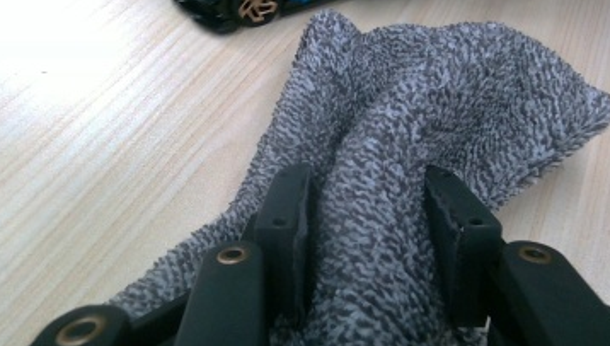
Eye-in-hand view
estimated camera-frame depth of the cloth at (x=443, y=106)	10 centimetres
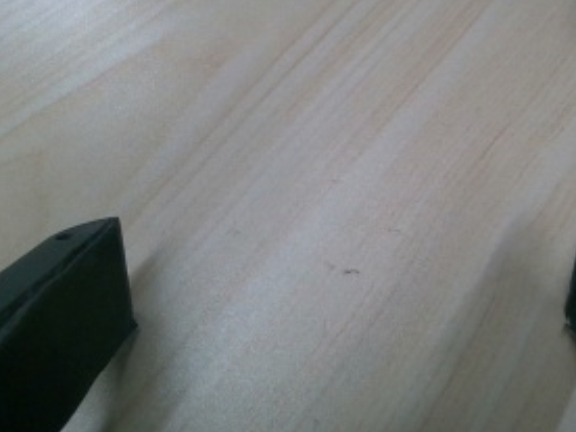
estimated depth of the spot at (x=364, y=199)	11 centimetres
